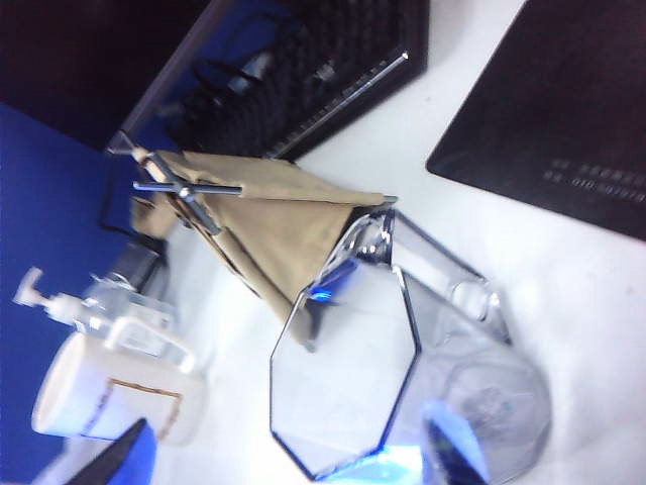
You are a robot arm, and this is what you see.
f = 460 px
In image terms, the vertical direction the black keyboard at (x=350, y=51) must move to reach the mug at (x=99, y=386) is down.
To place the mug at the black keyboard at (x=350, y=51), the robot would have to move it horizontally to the right in the image.
